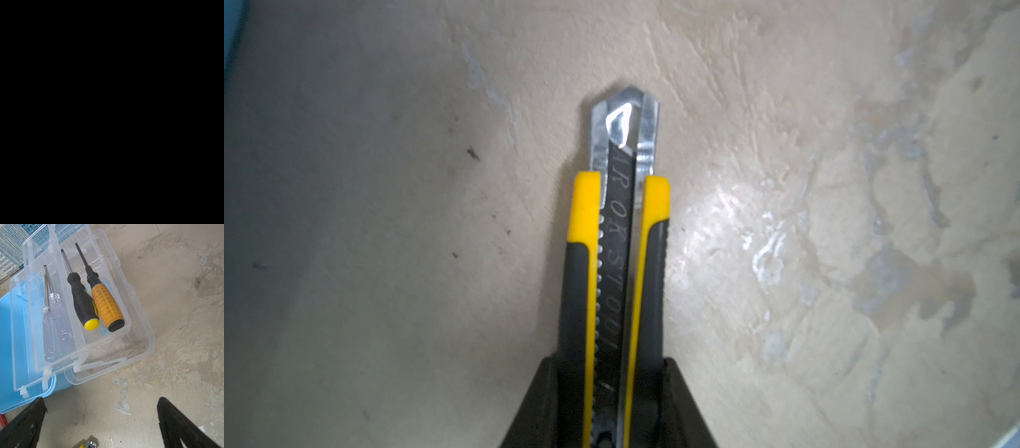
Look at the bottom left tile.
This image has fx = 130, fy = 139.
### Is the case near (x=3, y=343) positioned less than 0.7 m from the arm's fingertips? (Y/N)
Y

